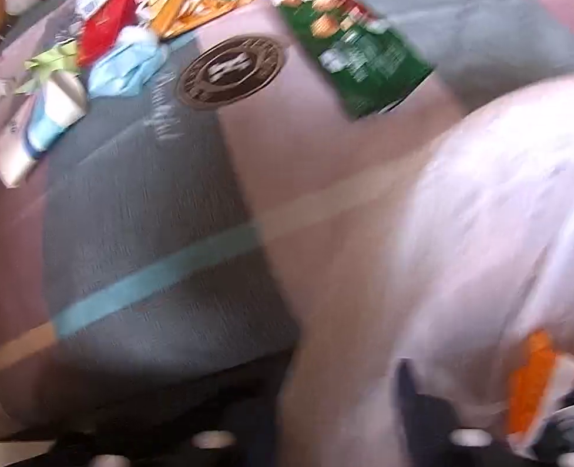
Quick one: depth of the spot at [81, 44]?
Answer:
About 29 centimetres.
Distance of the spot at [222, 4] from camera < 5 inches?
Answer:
No.
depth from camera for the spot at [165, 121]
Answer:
About 23 centimetres.
